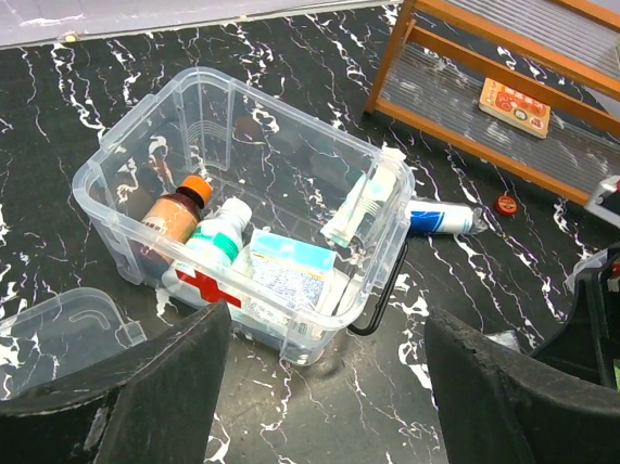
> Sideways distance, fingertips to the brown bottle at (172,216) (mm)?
138 millimeters left, roughly.
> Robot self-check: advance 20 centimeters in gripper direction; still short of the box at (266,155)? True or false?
true
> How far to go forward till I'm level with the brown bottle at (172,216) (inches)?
The brown bottle at (172,216): 7 inches.
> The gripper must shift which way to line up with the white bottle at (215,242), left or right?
Pretty sure it's left.
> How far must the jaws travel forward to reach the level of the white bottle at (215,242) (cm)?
The white bottle at (215,242) is 17 centimeters ahead.
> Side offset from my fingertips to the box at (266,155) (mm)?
Looks like 61 millimeters left.
